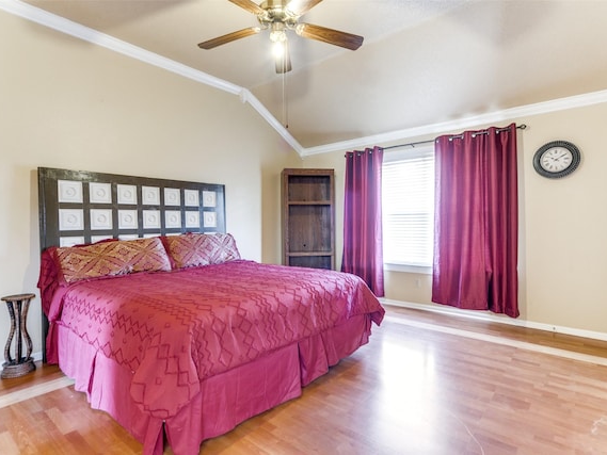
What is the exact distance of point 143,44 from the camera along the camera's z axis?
315 cm

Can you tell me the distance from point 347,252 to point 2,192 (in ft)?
12.6

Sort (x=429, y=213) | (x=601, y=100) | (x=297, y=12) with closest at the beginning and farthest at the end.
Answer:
1. (x=297, y=12)
2. (x=601, y=100)
3. (x=429, y=213)

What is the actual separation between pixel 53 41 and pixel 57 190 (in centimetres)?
131

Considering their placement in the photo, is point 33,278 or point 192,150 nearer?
point 33,278

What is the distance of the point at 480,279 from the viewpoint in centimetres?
368

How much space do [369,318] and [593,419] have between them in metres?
1.52

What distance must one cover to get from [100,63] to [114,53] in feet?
0.61

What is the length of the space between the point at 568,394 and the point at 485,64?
283cm

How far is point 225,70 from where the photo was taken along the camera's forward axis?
12.3ft

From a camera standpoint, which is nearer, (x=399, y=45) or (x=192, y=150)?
(x=399, y=45)

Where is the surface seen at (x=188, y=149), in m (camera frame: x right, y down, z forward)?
(-1.36, -0.92, 3.74)

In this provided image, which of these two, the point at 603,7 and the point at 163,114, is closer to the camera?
the point at 603,7

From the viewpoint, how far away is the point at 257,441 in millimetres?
1708

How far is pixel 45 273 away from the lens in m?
2.50

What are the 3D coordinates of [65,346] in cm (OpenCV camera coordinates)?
(-179, 90, 235)

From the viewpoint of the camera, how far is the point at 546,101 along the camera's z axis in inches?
135

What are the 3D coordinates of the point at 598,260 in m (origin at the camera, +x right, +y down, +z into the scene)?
(2.89, 0.32, 3.24)

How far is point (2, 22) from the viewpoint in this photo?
8.05ft

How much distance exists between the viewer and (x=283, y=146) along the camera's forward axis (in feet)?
16.5

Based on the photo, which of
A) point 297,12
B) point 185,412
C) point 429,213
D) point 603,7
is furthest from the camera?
point 429,213

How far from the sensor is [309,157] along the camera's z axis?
5338 mm

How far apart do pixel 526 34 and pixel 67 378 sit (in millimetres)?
4605
